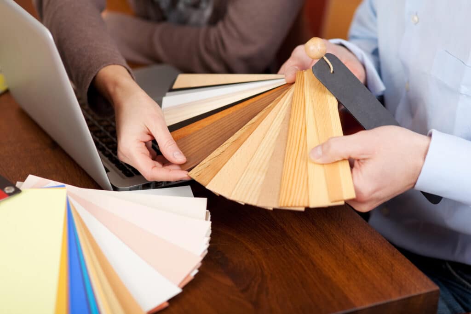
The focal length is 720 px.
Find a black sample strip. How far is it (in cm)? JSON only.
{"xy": [356, 98], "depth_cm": 90.5}
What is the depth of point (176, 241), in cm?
83.3
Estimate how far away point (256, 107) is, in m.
0.933
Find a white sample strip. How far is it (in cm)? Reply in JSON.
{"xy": [152, 205], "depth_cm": 89.1}
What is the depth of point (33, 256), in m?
0.794
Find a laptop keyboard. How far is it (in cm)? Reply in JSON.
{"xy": [108, 139], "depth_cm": 112.0}
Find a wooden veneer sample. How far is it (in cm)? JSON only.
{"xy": [314, 140], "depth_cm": 85.4}
